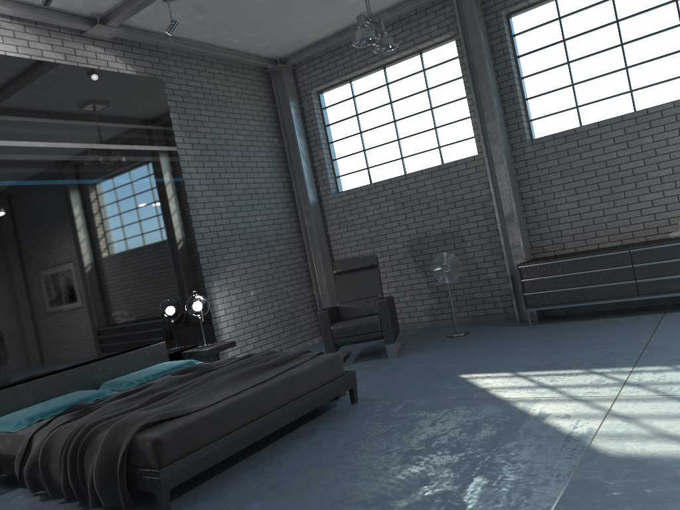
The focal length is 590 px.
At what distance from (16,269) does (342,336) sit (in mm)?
3123

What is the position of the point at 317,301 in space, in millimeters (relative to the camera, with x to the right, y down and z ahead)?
(-314, 660, 8304)

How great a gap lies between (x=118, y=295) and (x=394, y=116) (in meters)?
4.19

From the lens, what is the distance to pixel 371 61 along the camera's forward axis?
7694 mm

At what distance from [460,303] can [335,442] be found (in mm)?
3940

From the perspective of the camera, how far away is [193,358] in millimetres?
6155

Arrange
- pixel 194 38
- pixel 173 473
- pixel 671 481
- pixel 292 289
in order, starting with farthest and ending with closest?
pixel 292 289 → pixel 194 38 → pixel 173 473 → pixel 671 481

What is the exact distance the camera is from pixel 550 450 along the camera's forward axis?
3.01m

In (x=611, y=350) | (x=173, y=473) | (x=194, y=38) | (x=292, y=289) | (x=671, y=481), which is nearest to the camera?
(x=671, y=481)

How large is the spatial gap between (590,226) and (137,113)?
503cm

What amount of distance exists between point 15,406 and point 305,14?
5.08m

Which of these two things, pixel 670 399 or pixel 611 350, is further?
pixel 611 350

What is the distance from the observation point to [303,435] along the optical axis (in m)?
4.11

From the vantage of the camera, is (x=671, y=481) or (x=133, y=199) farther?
(x=133, y=199)

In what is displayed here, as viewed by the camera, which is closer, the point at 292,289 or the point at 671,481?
the point at 671,481

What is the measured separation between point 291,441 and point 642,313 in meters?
3.90

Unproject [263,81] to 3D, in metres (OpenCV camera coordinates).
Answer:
(-1.08, -2.44, 8.27)

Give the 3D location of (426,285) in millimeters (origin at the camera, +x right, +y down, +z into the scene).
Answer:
(1123, 392, 7631)

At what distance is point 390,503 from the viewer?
9.12 ft

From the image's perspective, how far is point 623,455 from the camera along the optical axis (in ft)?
9.12

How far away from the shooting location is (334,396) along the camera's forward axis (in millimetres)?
4426

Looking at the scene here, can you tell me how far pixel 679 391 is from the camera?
137 inches

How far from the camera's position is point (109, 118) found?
5976 millimetres
